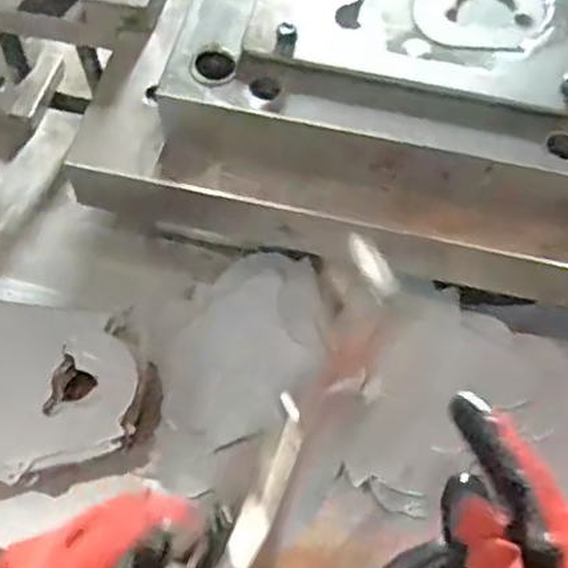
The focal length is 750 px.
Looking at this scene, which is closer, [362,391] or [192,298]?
[362,391]

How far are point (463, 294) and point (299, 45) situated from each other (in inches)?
8.44

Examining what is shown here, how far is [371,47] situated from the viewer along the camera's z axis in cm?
48.7

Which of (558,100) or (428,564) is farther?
(558,100)

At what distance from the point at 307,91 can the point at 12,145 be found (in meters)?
0.34

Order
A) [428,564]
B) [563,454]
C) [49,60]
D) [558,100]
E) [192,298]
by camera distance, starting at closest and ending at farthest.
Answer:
[428,564] → [558,100] → [563,454] → [192,298] → [49,60]

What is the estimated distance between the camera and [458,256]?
0.52m

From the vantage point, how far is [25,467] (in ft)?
1.61

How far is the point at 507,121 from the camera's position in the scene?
1.524 feet

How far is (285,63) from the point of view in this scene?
478mm

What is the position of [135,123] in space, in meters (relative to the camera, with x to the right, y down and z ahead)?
(-0.101, -0.109, 0.513)

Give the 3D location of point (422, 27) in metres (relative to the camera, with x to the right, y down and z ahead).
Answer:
(0.091, -0.168, 0.500)

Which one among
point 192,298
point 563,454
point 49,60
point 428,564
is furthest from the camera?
point 49,60

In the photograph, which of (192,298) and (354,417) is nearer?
(354,417)

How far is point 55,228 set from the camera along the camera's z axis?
63.7cm

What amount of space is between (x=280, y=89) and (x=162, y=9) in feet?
0.47

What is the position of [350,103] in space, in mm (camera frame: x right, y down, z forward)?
(41, -112, 469)

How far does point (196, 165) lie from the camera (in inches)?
20.04

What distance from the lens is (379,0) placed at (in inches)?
19.84

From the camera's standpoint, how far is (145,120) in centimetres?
51.4

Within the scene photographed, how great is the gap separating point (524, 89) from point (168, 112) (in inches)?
8.96

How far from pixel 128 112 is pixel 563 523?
37.8cm

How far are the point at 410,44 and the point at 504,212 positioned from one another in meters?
0.12
